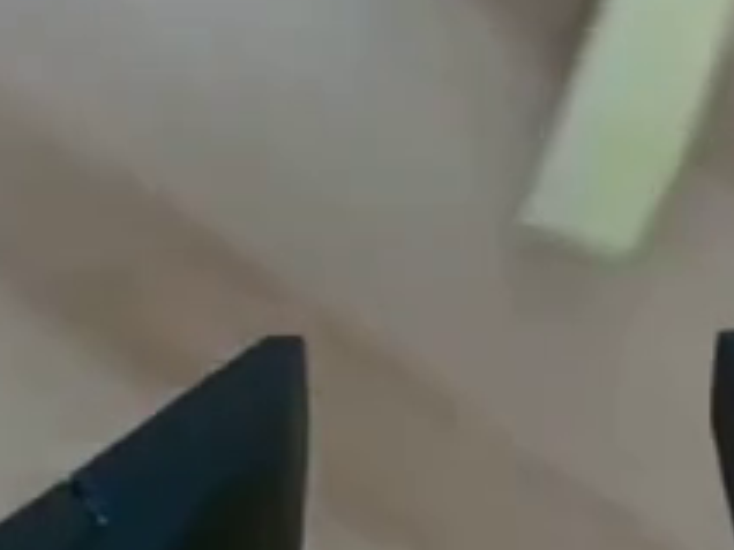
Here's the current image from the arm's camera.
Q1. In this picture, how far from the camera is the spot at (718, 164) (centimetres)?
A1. 17.8 centimetres.

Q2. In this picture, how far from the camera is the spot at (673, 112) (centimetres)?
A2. 16.7 centimetres.

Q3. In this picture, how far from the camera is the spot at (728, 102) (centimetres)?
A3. 17.6 centimetres.

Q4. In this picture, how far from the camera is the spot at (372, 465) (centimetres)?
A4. 18.6 centimetres.

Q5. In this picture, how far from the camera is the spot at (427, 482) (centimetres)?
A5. 18.6 centimetres.

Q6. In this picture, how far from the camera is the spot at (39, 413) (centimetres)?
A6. 18.5 centimetres.

